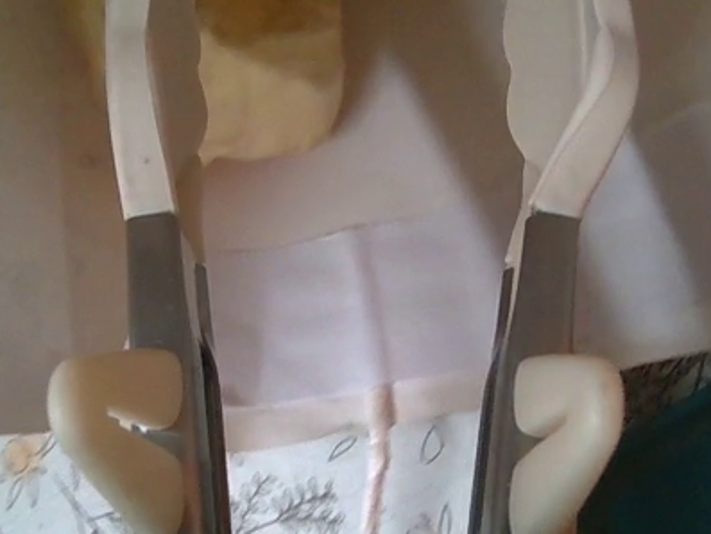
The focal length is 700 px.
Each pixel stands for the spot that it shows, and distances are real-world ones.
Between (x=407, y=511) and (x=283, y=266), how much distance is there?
7.1cm

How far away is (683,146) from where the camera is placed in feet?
0.531

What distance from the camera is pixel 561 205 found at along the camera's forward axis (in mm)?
81

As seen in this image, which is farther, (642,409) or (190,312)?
(642,409)

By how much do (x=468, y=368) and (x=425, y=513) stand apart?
0.038m

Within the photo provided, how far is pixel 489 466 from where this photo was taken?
0.072 m

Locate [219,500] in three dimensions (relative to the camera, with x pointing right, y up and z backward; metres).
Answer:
(-0.015, -0.025, -0.072)

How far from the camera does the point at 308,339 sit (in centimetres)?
18.4

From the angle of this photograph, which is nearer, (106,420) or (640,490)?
(106,420)

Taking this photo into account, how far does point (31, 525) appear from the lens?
7.82 inches

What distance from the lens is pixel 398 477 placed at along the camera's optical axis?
17.3cm

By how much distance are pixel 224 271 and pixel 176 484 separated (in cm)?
12.3

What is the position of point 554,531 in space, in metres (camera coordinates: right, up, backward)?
(0.019, -0.026, -0.067)

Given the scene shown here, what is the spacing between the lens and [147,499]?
65 millimetres

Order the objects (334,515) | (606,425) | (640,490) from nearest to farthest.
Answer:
1. (606,425)
2. (640,490)
3. (334,515)

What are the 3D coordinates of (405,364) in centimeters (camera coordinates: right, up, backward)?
(1.3, -2.5, -17.7)

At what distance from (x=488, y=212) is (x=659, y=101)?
0.149 ft

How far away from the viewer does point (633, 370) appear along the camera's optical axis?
16.3 cm

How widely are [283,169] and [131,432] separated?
0.419 ft

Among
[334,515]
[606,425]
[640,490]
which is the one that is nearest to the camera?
[606,425]

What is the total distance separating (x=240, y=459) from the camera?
0.607 feet

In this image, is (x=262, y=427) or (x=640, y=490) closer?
(x=640, y=490)

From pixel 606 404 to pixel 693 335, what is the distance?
108 millimetres
